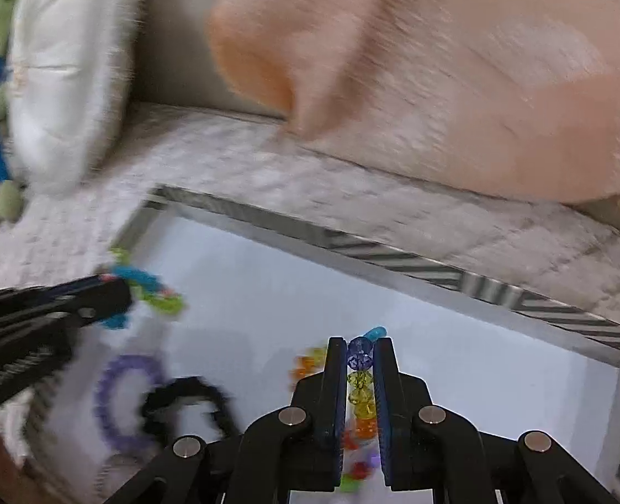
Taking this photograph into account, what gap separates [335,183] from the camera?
0.247 metres

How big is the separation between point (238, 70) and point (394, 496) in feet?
0.951

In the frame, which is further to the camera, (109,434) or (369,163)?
(369,163)

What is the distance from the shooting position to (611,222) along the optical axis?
0.155 m

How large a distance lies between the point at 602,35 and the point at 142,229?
0.306m

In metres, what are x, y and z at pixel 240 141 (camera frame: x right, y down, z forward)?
(-0.071, -0.110, 0.325)

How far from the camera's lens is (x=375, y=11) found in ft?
0.524

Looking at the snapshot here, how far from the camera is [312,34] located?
0.191 metres

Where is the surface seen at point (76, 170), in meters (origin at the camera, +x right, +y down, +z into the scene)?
(-0.287, -0.099, 0.335)

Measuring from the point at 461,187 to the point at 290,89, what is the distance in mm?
156

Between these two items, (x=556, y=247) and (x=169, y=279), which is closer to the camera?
(x=556, y=247)

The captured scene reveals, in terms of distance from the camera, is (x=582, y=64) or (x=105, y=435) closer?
(x=582, y=64)

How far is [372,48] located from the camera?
19.0cm

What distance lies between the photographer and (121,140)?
397 millimetres

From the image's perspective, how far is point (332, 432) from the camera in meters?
0.070

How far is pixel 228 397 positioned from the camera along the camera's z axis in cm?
17.1

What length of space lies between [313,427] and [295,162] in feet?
0.763
